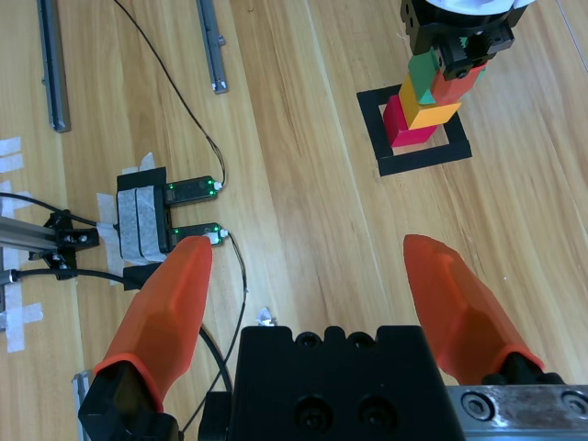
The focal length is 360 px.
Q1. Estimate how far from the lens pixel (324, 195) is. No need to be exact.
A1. Approx. 39 centimeters.

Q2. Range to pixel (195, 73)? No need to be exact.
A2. Approx. 42 centimeters.

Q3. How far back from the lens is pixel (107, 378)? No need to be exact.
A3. Approx. 8 centimeters.

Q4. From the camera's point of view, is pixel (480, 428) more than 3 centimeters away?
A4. Yes.

